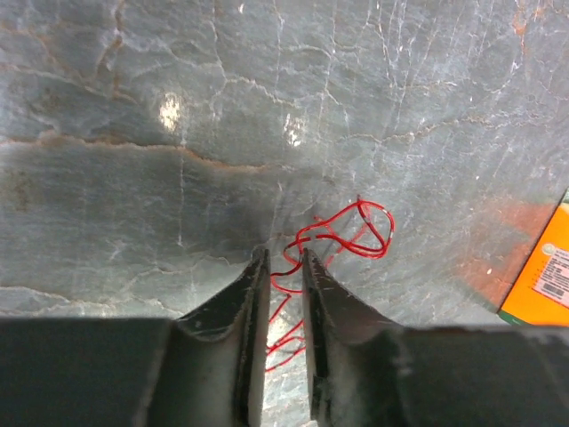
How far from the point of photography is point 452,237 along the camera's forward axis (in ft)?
0.814

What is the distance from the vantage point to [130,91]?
95 millimetres

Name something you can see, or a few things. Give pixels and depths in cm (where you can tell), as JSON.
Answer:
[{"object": "red cable", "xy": [342, 233]}, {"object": "orange box", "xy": [542, 276], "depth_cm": 36.2}]

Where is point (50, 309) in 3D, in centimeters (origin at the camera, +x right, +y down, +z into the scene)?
(-7.5, 3.0, 10.8)

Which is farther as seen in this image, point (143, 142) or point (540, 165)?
point (540, 165)

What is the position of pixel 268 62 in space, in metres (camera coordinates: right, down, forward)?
(-0.007, -0.050, 0.114)

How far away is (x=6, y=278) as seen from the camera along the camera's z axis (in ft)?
0.321

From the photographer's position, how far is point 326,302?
0.294 ft

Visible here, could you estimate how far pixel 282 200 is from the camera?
0.143 meters

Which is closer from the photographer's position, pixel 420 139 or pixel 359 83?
pixel 359 83

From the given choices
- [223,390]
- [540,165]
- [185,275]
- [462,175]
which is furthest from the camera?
[540,165]

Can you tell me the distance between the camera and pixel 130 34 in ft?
0.294

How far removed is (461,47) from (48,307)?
0.657ft

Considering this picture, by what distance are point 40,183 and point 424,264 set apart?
22.2 centimetres

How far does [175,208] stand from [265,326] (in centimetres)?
5.0

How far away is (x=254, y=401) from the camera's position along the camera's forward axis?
83 mm

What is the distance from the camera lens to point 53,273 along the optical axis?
0.342 ft

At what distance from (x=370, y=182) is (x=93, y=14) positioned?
127 mm
